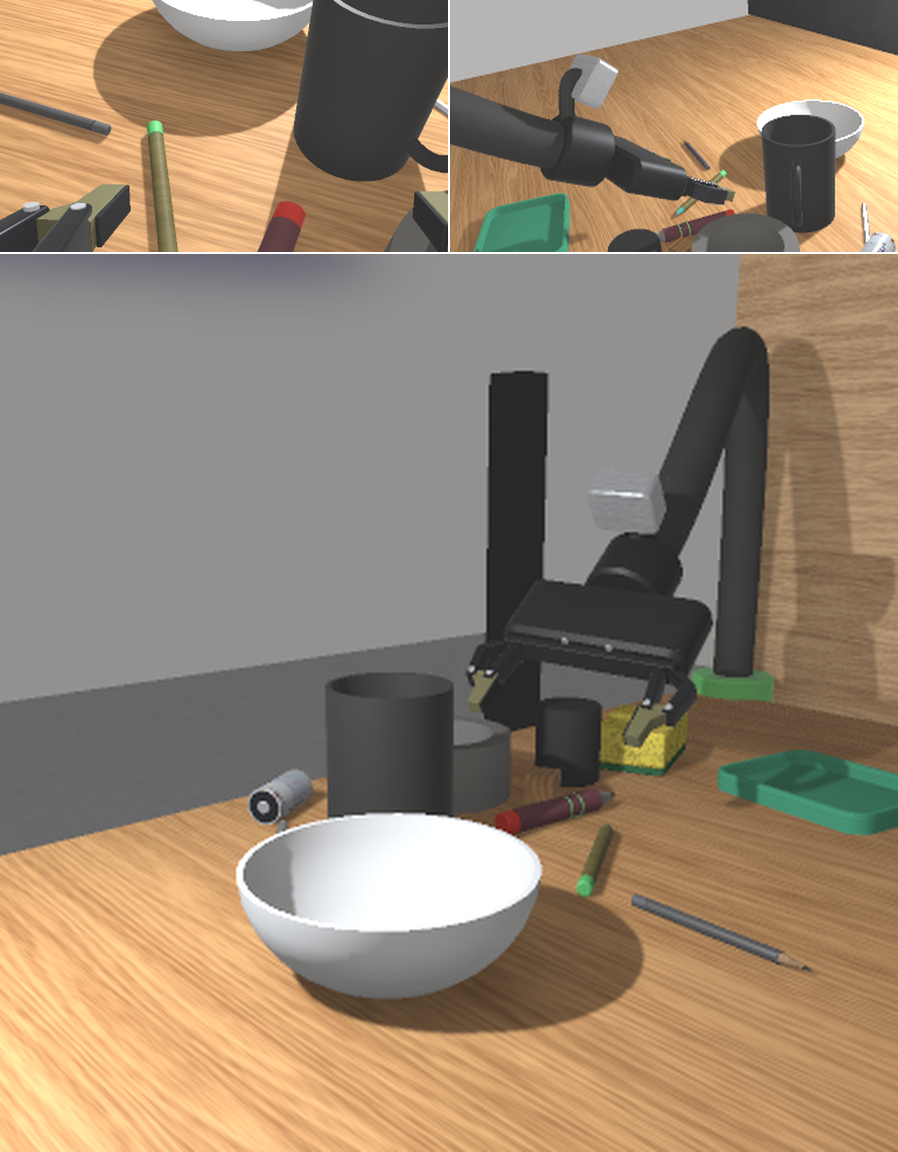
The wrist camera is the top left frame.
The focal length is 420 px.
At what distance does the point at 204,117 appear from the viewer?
291 mm

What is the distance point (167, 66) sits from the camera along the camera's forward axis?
0.328m

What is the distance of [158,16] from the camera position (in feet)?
1.238

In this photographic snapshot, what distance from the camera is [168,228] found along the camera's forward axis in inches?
8.79

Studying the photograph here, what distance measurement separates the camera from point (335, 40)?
0.637ft

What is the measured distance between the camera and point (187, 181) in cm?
25.5

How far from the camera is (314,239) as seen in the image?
0.743 ft

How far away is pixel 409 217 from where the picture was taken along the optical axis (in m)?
0.180

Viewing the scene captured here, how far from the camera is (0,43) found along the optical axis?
34.9cm
